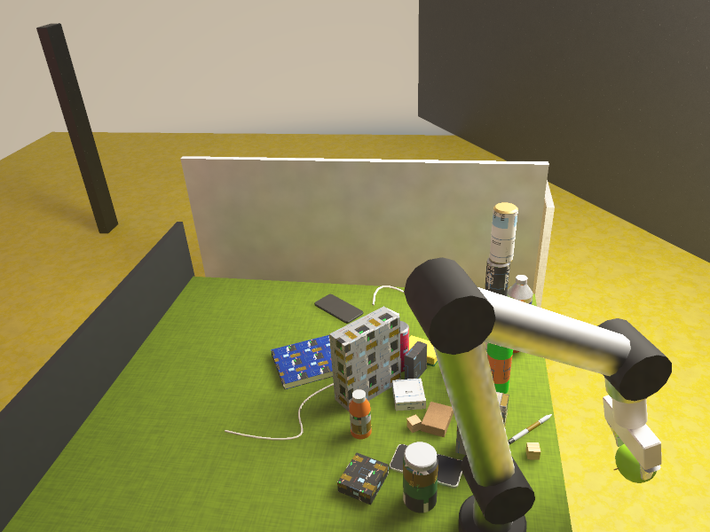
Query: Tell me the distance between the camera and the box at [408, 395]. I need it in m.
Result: 1.43 meters
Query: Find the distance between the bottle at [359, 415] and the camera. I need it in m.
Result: 1.32 meters
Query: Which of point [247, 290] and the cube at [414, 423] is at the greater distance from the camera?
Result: point [247, 290]
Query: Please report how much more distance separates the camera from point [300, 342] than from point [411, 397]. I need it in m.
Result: 0.22 meters
